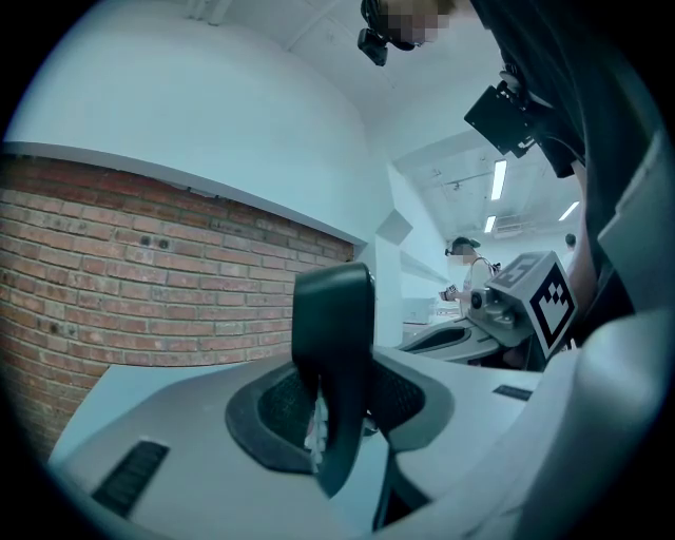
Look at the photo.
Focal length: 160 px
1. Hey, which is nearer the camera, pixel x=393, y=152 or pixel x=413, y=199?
Pixel x=393, y=152.
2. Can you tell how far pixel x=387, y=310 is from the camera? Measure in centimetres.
108 centimetres.
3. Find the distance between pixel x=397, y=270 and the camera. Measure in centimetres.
127 centimetres.
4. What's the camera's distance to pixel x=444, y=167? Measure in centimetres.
207 centimetres.
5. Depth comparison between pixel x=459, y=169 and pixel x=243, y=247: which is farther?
Pixel x=459, y=169.
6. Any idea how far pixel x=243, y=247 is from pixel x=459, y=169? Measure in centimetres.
327 centimetres.
